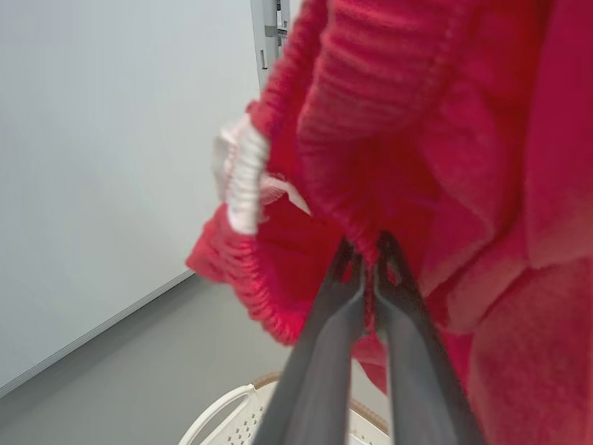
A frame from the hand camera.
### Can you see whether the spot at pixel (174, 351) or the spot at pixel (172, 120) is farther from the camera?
the spot at pixel (174, 351)

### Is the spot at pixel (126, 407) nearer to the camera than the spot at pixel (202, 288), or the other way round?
the spot at pixel (126, 407)

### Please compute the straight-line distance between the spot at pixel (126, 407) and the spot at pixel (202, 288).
about 26.4 centimetres

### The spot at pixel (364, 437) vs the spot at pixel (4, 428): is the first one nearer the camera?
yes

